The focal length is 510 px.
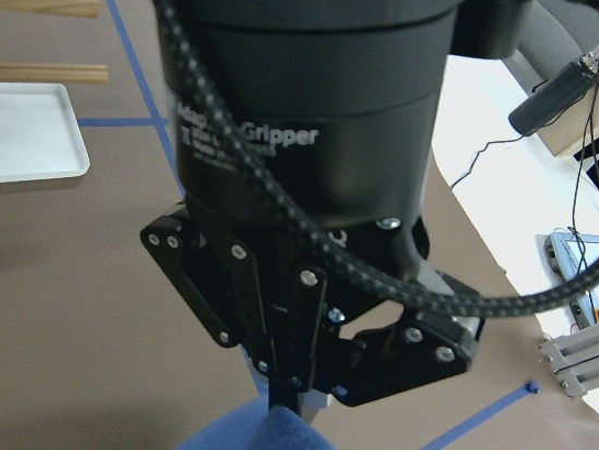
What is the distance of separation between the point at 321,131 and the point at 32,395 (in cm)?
33.0

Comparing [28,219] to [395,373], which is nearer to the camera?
[395,373]

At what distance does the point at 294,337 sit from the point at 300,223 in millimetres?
61

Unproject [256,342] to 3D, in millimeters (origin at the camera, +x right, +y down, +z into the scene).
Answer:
(-15, 42, 182)

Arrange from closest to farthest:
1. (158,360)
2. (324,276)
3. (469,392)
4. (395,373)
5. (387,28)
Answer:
(387,28), (324,276), (395,373), (158,360), (469,392)

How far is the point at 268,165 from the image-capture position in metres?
0.126

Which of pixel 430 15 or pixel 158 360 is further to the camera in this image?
pixel 158 360

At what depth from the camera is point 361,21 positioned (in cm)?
10.4

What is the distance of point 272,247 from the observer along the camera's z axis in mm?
149

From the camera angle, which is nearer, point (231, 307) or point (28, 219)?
point (231, 307)

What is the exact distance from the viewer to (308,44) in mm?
107

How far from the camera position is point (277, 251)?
0.491 ft

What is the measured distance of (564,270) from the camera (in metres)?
0.925

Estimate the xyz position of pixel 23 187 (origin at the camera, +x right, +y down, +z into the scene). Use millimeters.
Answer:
(-235, -32, 424)

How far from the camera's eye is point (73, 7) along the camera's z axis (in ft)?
1.235

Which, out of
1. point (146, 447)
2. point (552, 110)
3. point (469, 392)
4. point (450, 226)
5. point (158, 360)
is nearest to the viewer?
point (146, 447)

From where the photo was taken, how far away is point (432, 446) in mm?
490

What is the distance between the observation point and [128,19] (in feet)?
1.958

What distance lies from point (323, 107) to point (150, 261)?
36.2cm

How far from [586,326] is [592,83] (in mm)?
525

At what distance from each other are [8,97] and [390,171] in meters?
0.457

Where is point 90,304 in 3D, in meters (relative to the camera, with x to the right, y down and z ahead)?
(-0.167, 0.063, 0.401)

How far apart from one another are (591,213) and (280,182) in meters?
1.213
